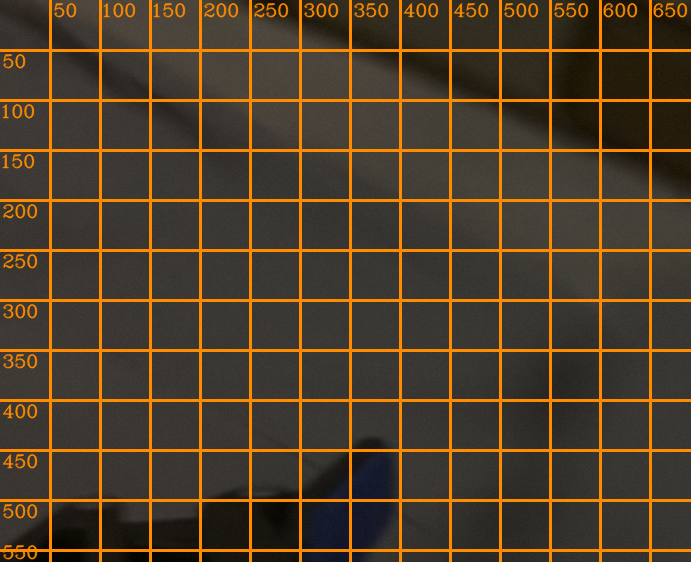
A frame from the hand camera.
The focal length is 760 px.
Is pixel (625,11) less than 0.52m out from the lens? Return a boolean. false
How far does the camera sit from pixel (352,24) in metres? 1.60m
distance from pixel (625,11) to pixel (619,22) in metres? 0.02m
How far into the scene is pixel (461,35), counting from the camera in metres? 1.45m
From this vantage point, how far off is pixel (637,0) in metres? 1.21m
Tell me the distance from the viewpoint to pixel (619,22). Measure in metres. 1.24m
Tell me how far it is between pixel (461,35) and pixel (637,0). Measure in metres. 0.37m
